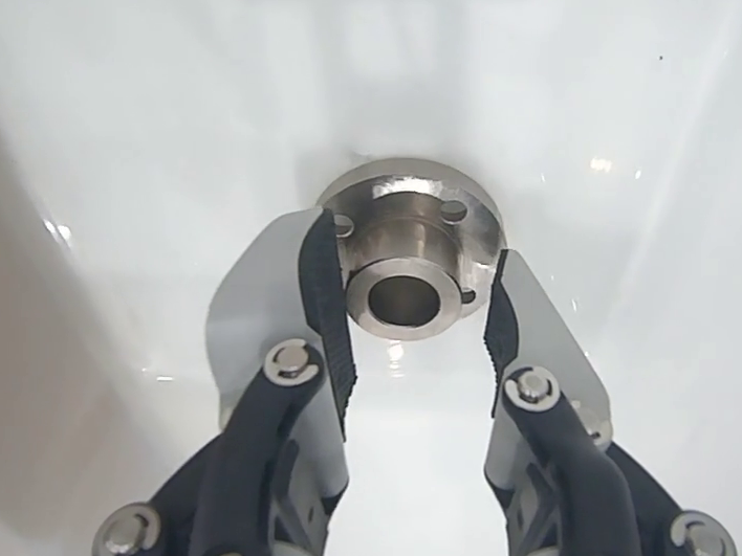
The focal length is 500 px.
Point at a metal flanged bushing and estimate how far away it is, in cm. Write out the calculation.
Location: (418, 229)
Opposite edges: (394, 160), (442, 330)
Apparent size = sqrt((442 - 394)^2 + (330 - 160)^2) = 177 px
Real size: about 4.7 cm
Distance = focal length * real size / apparent size = 500 * 4.7 / 177 = 13.3 cm
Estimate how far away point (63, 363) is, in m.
0.15
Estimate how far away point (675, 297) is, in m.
0.15
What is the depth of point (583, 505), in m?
0.07
